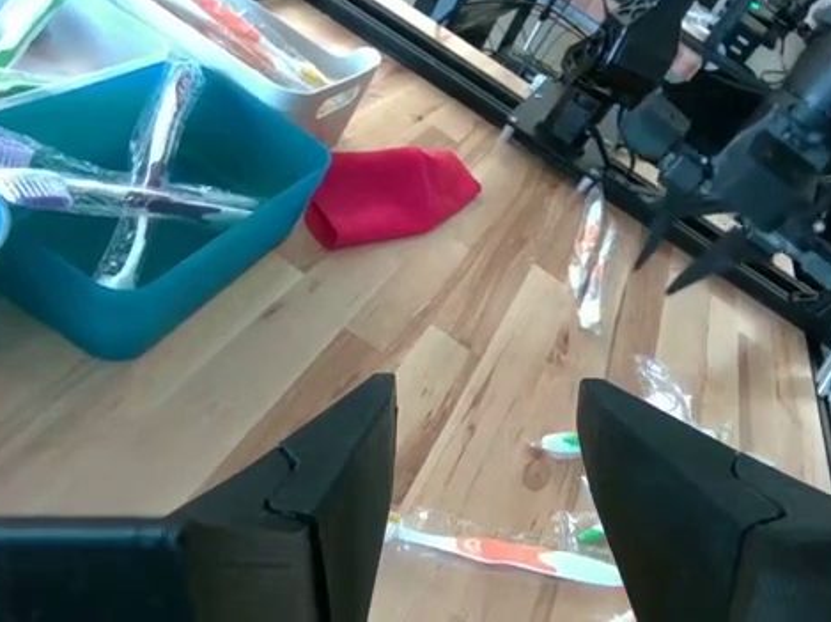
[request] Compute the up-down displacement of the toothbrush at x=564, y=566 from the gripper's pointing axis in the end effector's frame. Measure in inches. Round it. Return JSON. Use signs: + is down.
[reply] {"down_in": 8}
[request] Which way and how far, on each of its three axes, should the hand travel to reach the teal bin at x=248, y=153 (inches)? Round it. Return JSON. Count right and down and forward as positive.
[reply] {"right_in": -5, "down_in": -1, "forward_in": 12}
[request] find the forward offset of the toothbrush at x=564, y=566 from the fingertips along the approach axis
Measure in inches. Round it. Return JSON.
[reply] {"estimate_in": 6}
